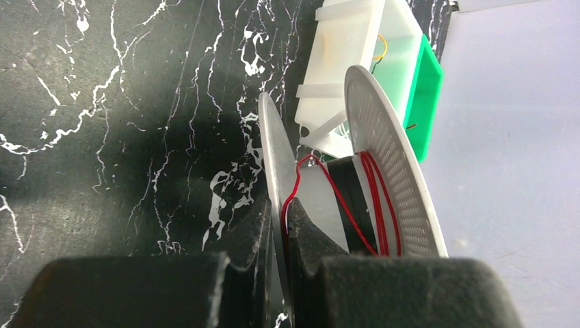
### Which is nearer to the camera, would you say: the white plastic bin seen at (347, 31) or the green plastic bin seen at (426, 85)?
white plastic bin

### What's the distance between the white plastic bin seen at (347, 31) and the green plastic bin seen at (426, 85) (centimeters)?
22.7

